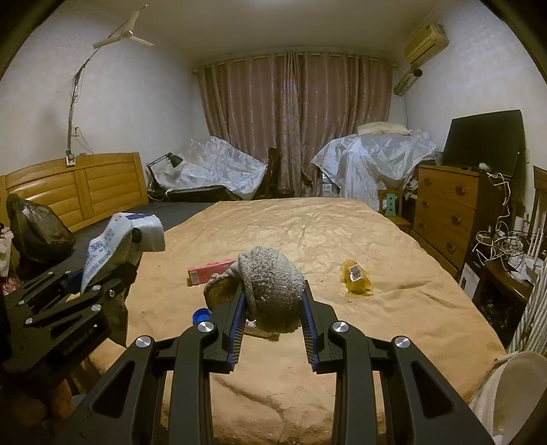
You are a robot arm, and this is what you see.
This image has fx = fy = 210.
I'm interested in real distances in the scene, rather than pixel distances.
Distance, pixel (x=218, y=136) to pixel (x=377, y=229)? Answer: 245.2 centimeters
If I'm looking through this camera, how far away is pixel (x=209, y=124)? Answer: 248.6 centimeters
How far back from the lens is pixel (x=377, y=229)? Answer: 77.6 centimeters
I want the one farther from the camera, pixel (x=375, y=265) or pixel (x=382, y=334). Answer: pixel (x=375, y=265)
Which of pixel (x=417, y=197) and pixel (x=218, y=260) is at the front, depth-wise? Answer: pixel (x=218, y=260)
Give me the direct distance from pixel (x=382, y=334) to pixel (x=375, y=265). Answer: 26.3 centimeters
